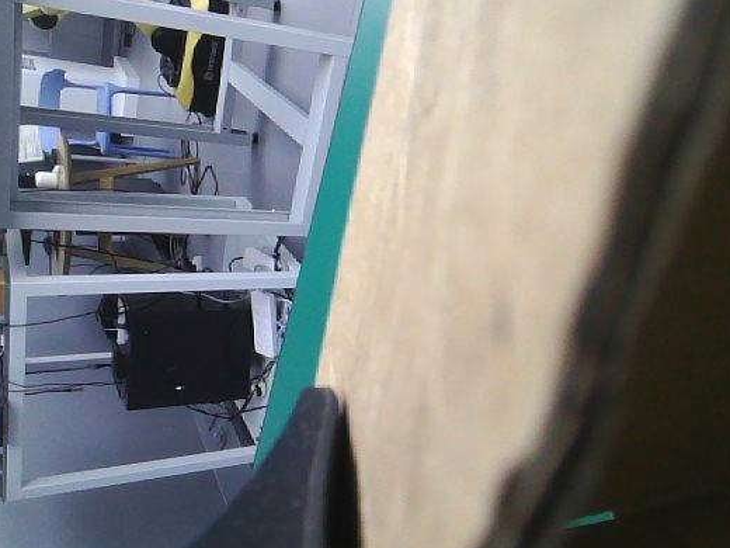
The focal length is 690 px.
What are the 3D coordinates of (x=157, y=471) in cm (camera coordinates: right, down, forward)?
(-79.0, 75.3, 266.2)

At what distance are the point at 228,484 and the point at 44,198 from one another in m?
1.901

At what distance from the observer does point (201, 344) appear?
287.5 cm

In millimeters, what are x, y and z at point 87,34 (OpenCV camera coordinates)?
(-2190, -1895, 5426)

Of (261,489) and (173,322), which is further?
(173,322)

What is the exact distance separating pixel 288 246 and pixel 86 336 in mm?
1029

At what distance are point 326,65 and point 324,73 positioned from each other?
32 mm

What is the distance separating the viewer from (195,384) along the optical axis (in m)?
2.917

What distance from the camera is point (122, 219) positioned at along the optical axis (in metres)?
2.290

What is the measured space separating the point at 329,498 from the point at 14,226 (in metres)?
2.215

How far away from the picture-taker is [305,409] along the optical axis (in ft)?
0.348

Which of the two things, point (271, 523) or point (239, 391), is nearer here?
point (271, 523)

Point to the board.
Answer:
(494, 235)

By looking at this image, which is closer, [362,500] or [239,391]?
[362,500]

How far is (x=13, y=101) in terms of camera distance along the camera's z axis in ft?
6.110

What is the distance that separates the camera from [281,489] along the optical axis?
0.275ft

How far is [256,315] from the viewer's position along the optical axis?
2833 mm

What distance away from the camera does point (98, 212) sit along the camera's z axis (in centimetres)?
224.6
